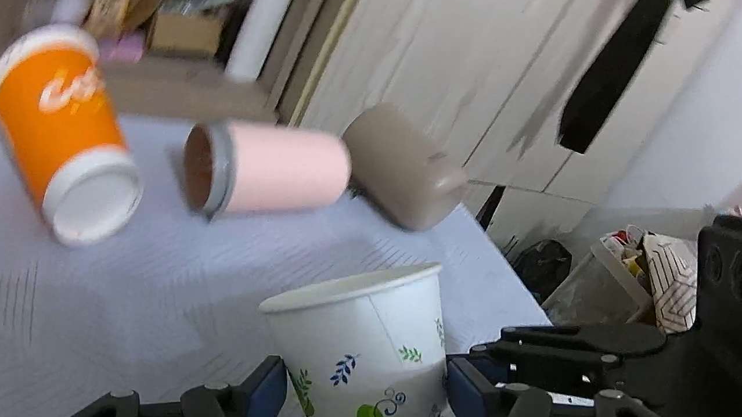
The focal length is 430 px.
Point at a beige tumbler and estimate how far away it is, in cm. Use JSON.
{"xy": [406, 167], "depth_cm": 35.2}
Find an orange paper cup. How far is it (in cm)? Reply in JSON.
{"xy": [61, 133], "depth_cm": 18.3}
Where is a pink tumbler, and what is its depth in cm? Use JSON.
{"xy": [270, 172], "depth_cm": 27.2}
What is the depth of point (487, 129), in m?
0.82
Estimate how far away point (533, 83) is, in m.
0.77
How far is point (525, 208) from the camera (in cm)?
114.8
